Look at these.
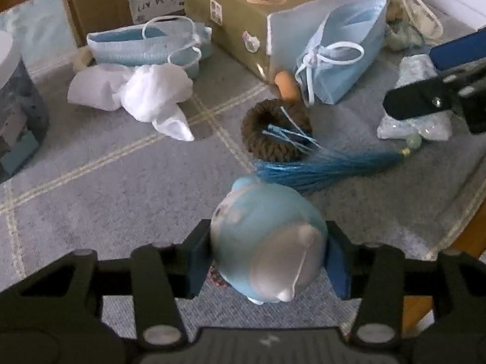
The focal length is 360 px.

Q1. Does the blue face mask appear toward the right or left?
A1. Right

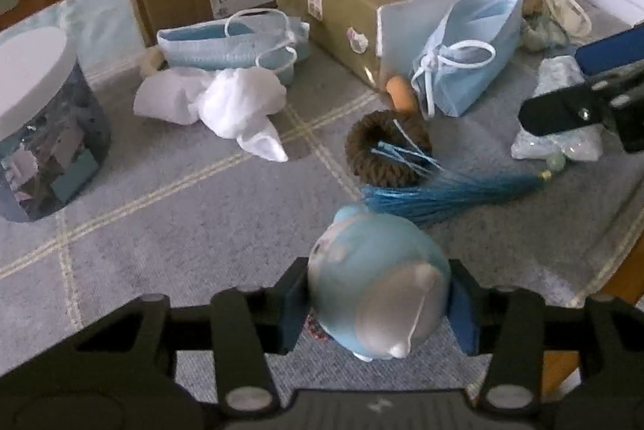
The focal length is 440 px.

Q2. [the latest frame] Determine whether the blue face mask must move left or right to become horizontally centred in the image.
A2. Left

